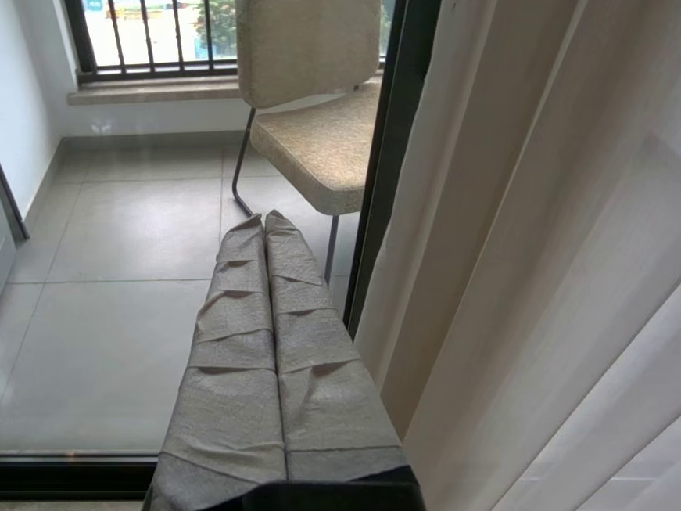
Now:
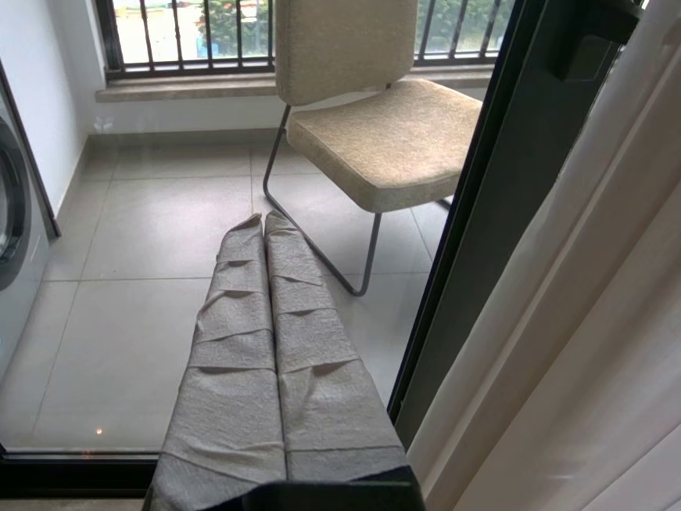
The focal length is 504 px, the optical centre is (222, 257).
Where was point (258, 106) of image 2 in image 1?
[230, 108]
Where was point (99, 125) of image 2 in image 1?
[71, 127]
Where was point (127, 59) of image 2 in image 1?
[99, 62]
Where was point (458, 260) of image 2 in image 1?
[371, 266]
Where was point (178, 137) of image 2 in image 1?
[150, 139]
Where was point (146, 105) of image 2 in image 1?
[117, 107]
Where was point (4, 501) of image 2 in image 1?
out of view
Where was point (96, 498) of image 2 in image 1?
[48, 502]
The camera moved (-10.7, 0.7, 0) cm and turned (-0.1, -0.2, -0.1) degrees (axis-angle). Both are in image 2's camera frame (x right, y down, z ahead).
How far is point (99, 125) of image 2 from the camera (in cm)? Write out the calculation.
Match in image 1: (71, 127)
Lens distortion: small
Corrected for the turn = (71, 127) rotated by (0.1, 0.2, 0.1) degrees = (73, 126)
Parallax in x = 73 - 99 = -26 px
Pixels from centre = 73 - 222 = -149 px
Depth = (focal length * move right - pixels from centre * move ahead) / parallax = (504 * (-10.7) - (-149) * 0) / (-26) = (-5392.8 - 0) / (-26) = -5392.8 / (-26) = 207.4 cm
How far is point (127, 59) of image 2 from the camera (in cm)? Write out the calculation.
Match in image 1: (99, 62)
Lens distortion: small
Corrected for the turn = (99, 62) rotated by (0.1, 0.2, 0.1) degrees = (101, 61)
Parallax in x = 101 - 127 = -26 px
Pixels from centre = 101 - 222 = -121 px
Depth = (focal length * move right - pixels from centre * move ahead) / parallax = (504 * (-10.7) - (-121) * 0) / (-26) = (-5392.8 - 0) / (-26) = -5392.8 / (-26) = 207.4 cm
